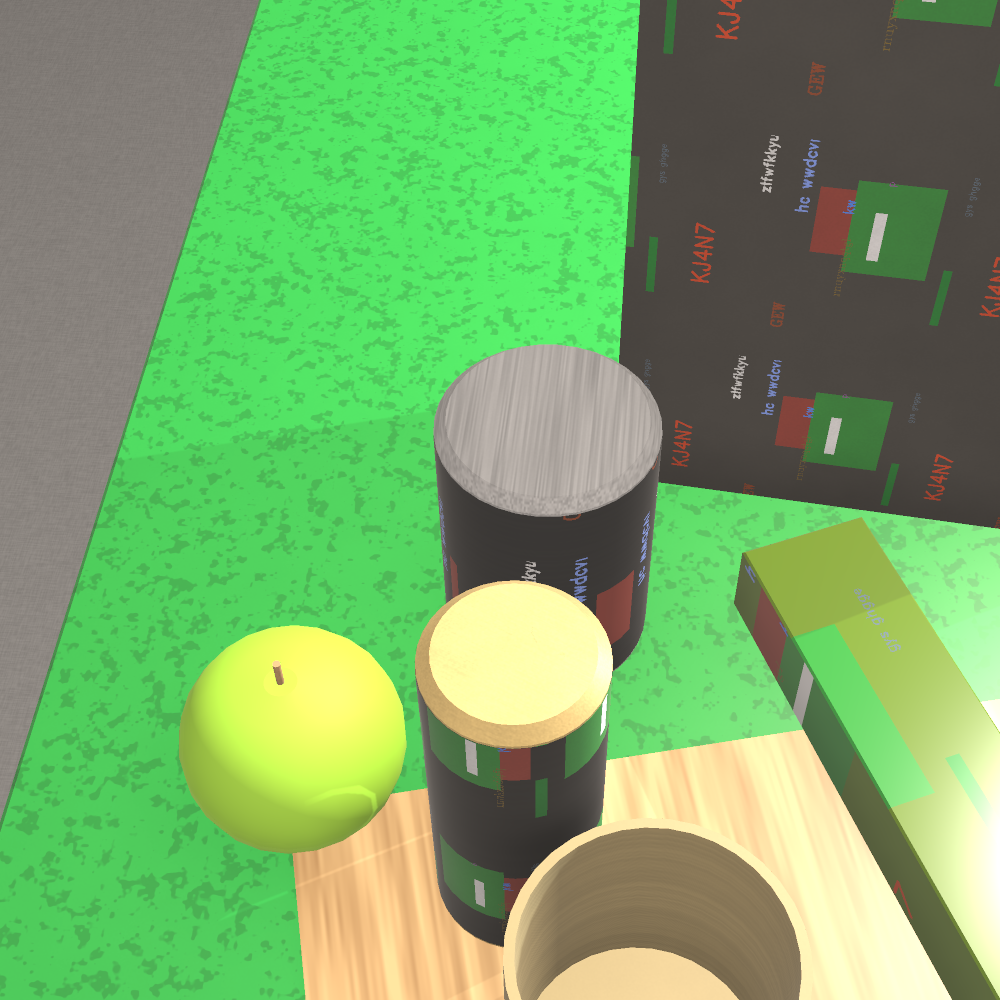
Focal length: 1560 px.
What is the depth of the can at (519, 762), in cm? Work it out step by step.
True size ≈ 5.1 cm
Endpoints: (426, 772), (606, 753)
Size in pixels = √((606 − 426)² + (772 − 753)²) = 181 px
Depth = focal length × true size / size in pixels = 1560 × 5.1 / 181 = 44.0 cm
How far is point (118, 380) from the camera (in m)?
1.68
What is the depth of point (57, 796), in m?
0.54
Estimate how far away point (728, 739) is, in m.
0.55
